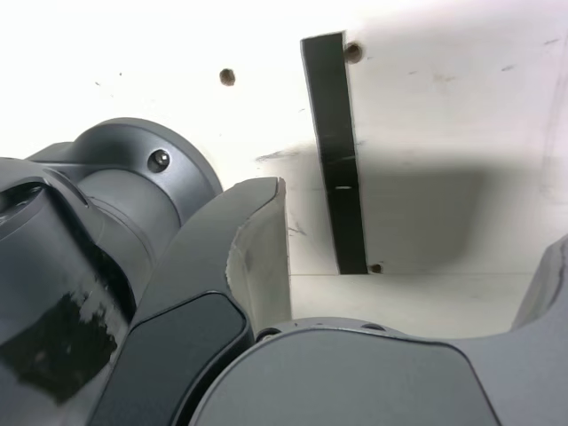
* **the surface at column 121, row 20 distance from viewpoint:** 0.172 m
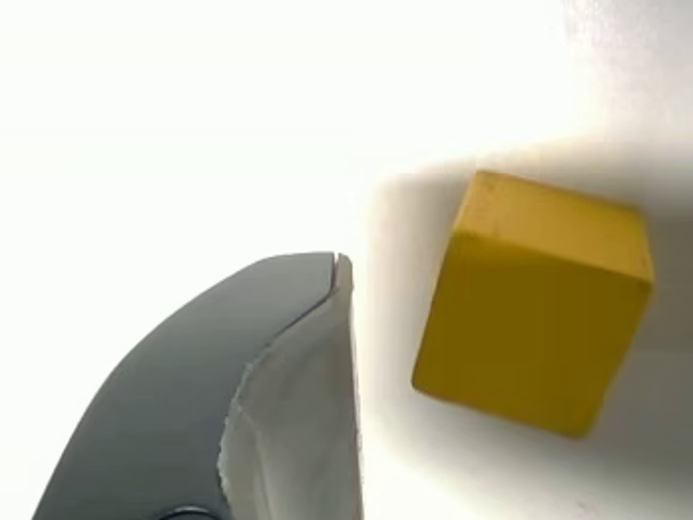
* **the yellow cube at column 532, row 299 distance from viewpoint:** 0.156 m
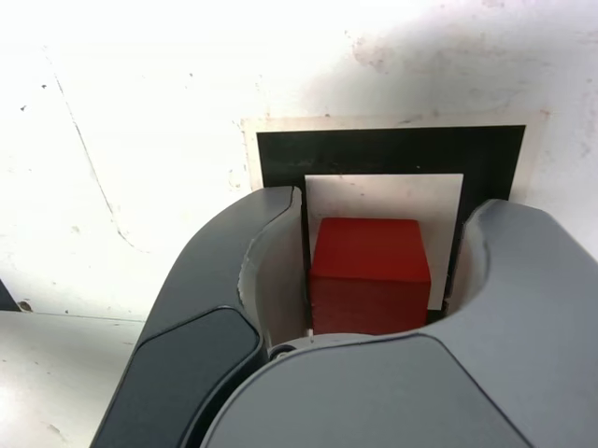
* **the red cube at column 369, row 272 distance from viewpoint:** 0.124 m
